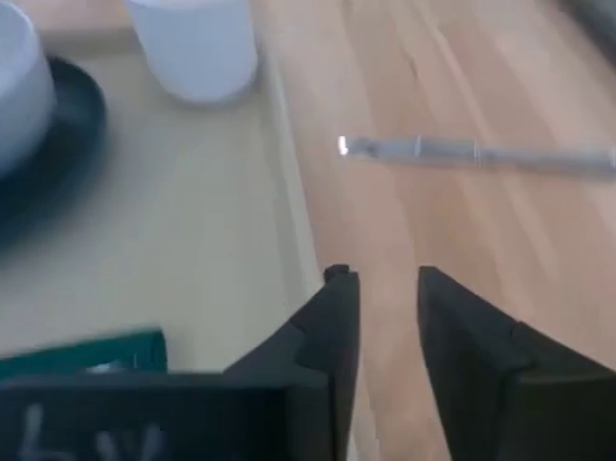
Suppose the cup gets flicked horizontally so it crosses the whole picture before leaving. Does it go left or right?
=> Right.
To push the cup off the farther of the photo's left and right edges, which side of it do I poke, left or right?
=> Left.
